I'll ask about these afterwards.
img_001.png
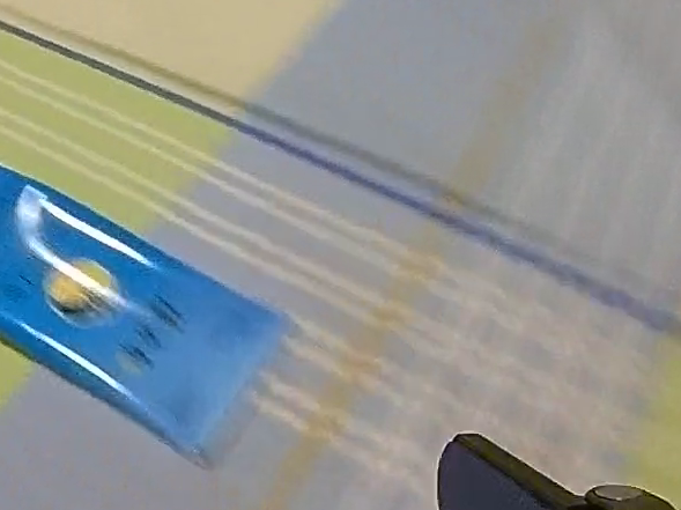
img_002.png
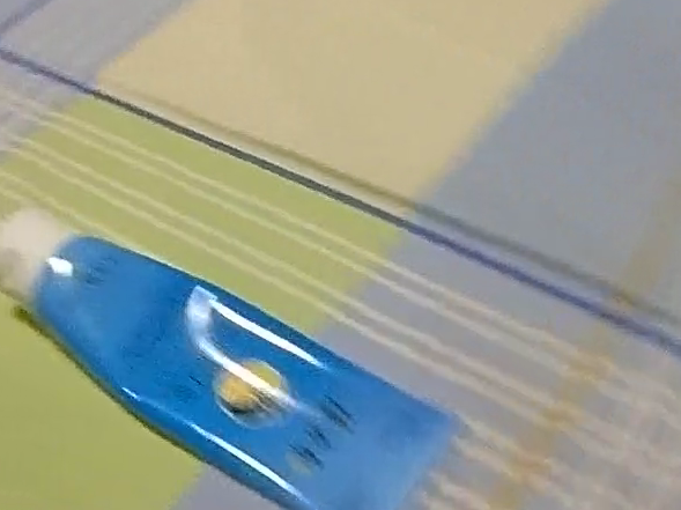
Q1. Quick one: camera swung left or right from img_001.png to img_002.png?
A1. left

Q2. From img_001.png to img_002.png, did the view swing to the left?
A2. yes

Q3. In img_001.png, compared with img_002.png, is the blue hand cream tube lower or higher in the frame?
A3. higher

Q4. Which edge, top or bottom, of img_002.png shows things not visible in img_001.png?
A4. top

